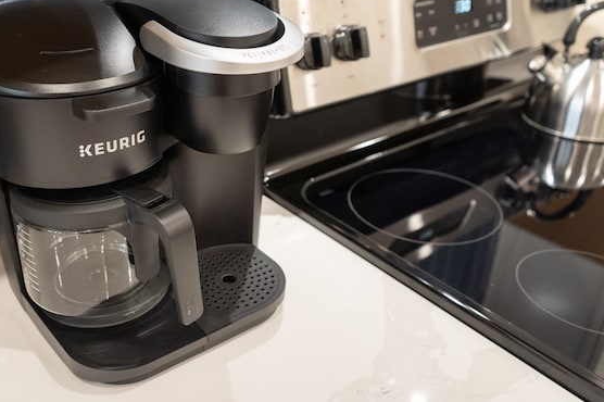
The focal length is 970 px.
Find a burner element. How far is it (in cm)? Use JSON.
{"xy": [424, 211], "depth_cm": 125.2}
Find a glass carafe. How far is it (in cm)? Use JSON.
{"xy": [105, 252], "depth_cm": 104.8}
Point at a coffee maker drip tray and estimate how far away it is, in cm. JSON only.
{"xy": [162, 330], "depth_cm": 99.0}
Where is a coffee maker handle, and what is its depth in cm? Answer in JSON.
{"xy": [172, 245], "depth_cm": 86.6}
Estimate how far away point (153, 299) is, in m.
1.023
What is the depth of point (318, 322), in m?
1.034
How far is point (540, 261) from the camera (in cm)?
114.8
